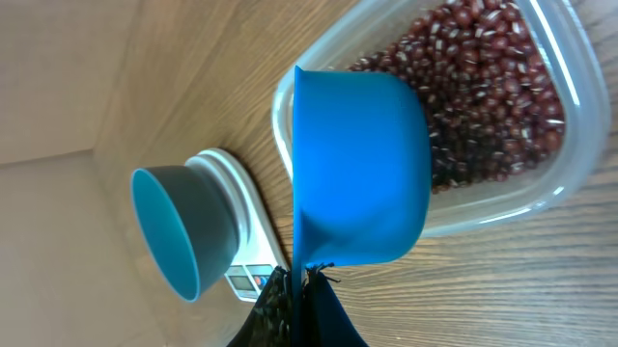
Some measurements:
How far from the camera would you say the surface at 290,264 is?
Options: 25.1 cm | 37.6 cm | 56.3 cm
37.6 cm
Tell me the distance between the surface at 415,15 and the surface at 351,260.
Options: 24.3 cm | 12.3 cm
12.3 cm
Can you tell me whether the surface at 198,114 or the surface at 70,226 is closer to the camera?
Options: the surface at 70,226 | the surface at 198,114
the surface at 198,114
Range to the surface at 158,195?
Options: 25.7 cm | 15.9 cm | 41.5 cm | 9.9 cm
41.5 cm
